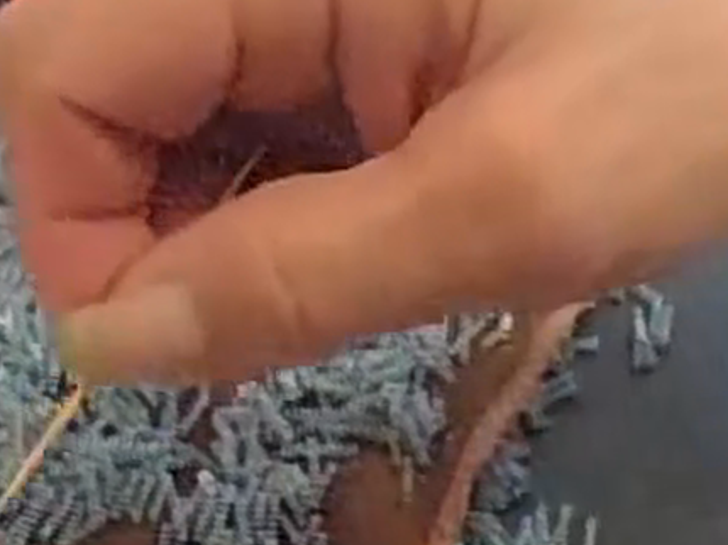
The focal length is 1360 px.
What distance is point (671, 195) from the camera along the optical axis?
0.557 feet

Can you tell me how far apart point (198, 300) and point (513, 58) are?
0.161ft

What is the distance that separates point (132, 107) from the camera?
17.0cm

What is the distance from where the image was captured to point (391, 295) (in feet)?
0.544

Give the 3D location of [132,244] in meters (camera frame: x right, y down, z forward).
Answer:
(-0.031, -0.004, 0.181)

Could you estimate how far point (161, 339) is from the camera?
0.581ft

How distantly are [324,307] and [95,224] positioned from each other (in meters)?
0.033

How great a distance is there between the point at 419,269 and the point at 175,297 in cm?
3.3

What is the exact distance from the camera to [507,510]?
11.59 inches

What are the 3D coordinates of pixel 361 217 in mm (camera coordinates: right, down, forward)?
(0, -7, 166)

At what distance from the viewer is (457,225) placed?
16.2 centimetres

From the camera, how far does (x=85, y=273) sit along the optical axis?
178 mm

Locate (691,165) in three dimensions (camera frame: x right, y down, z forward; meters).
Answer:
(0.040, -0.013, 0.170)

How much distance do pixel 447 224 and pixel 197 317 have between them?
0.036 metres

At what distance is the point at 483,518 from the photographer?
294mm

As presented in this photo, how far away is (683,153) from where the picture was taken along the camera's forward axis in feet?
0.554

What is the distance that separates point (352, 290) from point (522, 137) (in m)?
0.027
